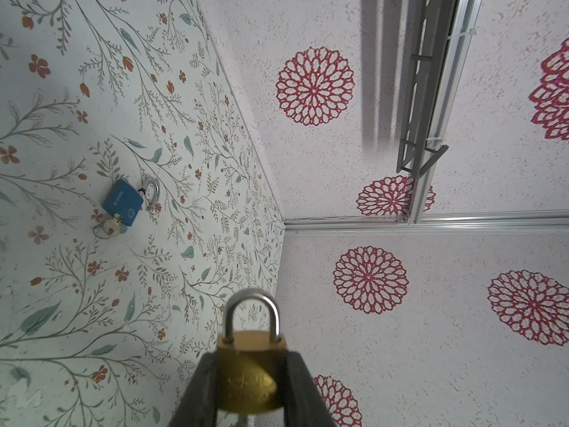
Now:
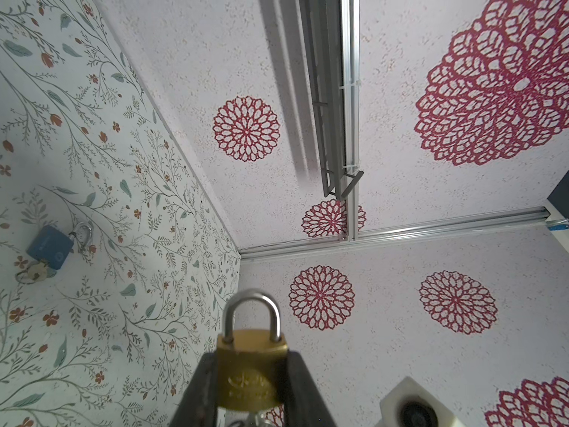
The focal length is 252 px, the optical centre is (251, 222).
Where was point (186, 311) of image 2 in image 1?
[235, 277]
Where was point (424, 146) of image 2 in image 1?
[536, 119]
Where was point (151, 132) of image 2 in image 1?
[213, 85]
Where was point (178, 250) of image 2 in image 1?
[231, 216]
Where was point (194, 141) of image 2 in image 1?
[253, 98]
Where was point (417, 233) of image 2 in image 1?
[494, 224]
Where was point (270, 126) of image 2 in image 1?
[343, 85]
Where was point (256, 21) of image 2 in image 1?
out of view
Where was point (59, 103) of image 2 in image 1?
[131, 45]
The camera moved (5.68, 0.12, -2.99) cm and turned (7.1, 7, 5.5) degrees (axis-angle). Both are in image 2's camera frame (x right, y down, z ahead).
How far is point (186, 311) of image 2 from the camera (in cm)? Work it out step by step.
In image 1: (235, 277)
Lens distortion: small, but non-square pixels can throw off triangulation
Estimated depth ≈ 55.3 cm
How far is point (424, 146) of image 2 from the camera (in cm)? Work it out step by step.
In image 1: (536, 119)
Lens distortion: small, but non-square pixels can throw off triangulation
Estimated depth ≈ 60.8 cm
